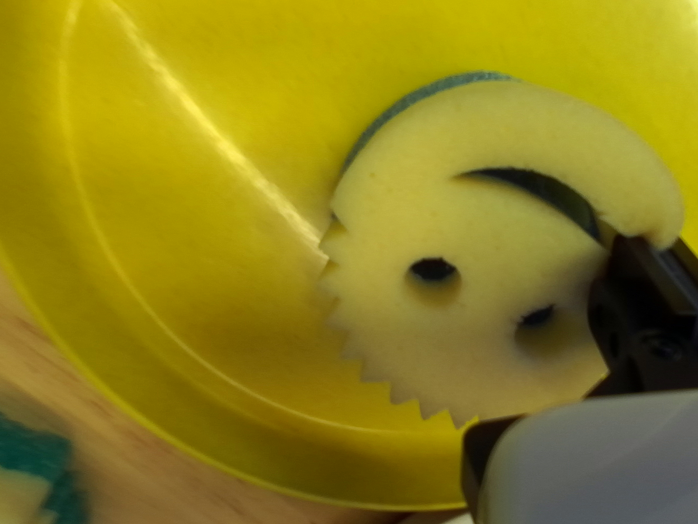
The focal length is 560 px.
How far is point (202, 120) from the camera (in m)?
0.165
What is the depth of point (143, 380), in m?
0.184
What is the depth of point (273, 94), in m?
0.164
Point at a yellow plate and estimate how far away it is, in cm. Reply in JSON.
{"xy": [161, 106], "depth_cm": 16.2}
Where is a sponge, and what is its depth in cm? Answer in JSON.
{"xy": [457, 278], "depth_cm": 16.0}
